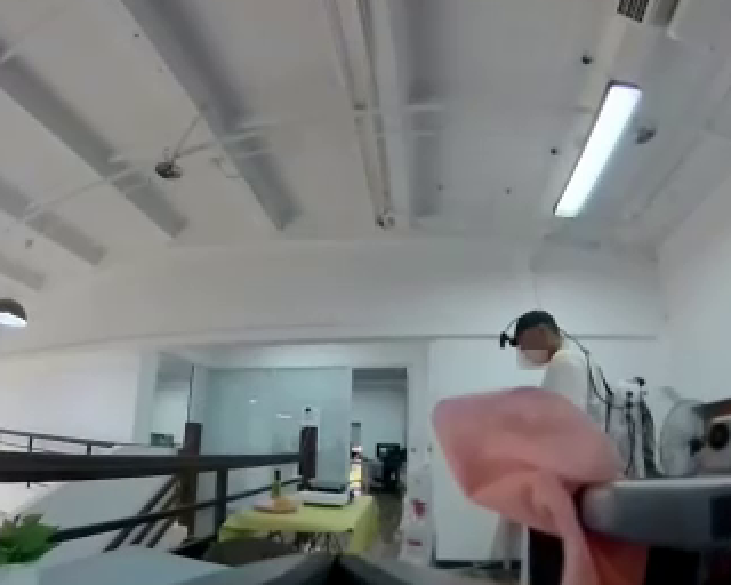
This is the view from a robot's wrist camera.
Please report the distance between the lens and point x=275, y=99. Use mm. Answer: Approximately 2835 millimetres
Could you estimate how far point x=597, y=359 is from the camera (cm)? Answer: Approximately 327.0 centimetres
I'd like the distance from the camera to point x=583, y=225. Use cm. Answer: Approximately 372.4 centimetres
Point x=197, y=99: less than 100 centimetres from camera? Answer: No
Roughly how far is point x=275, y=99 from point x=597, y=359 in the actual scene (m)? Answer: Approximately 3.918 metres
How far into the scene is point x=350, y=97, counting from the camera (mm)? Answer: Approximately 2577 millimetres
